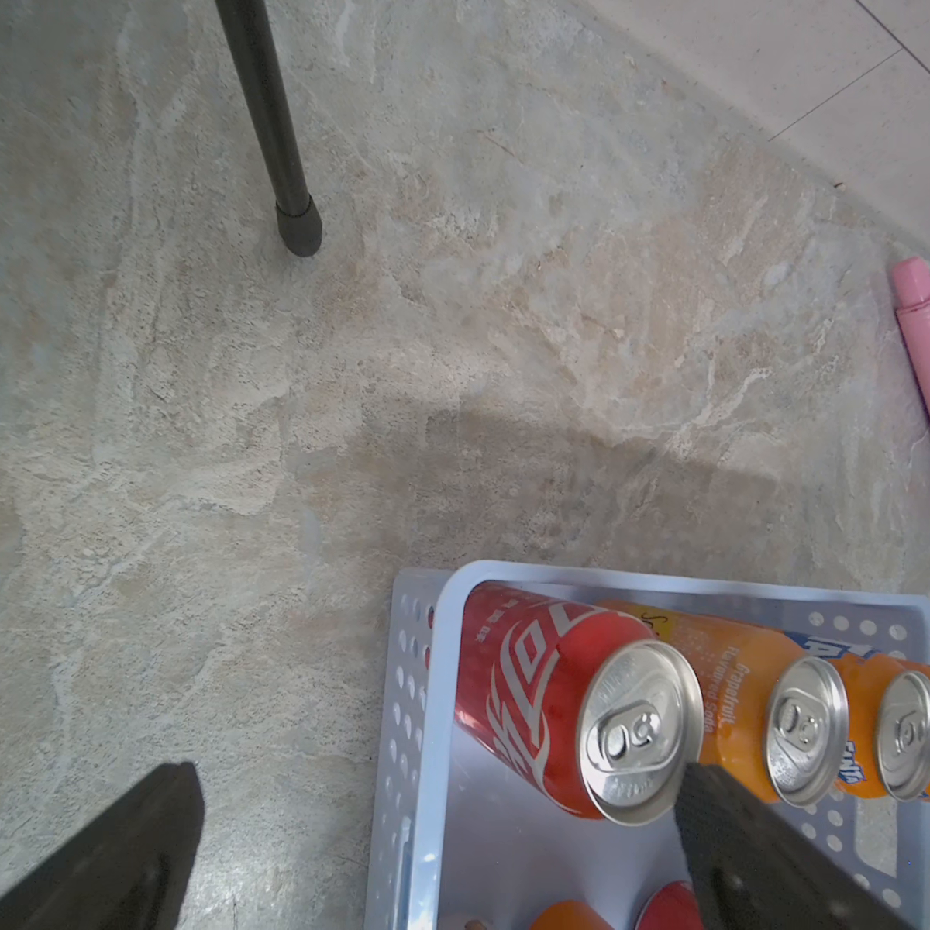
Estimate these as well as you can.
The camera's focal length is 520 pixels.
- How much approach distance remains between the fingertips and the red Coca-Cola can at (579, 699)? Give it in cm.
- The red Coca-Cola can at (579, 699): 4.8 cm.
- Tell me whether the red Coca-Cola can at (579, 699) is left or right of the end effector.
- Pretty sure it's right.
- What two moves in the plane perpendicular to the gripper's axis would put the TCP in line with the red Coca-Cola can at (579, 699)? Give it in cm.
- Move the gripper 4.1 cm right and 3.3 cm down.
